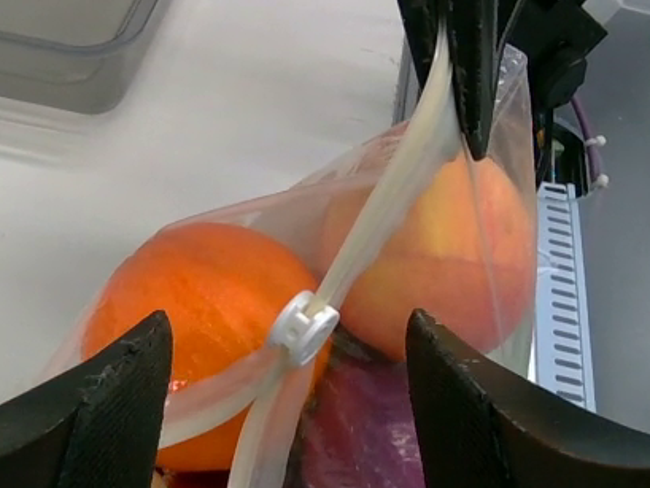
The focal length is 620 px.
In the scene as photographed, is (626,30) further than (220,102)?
Yes

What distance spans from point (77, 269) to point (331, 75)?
0.275 meters

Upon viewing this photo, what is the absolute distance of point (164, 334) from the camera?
0.456 ft

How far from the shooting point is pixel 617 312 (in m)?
0.452

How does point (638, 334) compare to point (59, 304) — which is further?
point (638, 334)

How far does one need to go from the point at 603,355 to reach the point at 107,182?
36.4 centimetres

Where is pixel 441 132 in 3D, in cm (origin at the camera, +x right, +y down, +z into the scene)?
(2.5, -2.4, 13.4)

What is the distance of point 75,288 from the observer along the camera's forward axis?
0.384m

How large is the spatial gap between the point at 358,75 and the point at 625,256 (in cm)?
26.2

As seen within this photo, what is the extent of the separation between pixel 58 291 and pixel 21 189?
87 mm

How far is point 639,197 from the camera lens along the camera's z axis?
0.523 meters

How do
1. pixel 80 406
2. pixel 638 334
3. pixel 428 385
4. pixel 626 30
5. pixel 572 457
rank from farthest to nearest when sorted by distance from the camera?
pixel 626 30
pixel 638 334
pixel 428 385
pixel 80 406
pixel 572 457

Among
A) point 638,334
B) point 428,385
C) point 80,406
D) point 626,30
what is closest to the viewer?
point 80,406

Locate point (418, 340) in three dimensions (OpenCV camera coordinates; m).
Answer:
(0.021, 0.022, 0.142)

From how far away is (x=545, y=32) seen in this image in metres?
0.397

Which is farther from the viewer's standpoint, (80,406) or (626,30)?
(626,30)

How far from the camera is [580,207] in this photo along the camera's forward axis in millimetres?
504

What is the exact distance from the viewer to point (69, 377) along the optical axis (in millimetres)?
101

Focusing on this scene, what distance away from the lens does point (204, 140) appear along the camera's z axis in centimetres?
47.2

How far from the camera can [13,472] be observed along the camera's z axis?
6.5cm

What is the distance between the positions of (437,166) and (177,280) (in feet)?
0.299

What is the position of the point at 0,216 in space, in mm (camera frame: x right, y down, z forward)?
(-216, -18, 402)

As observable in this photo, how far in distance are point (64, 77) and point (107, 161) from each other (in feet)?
0.210
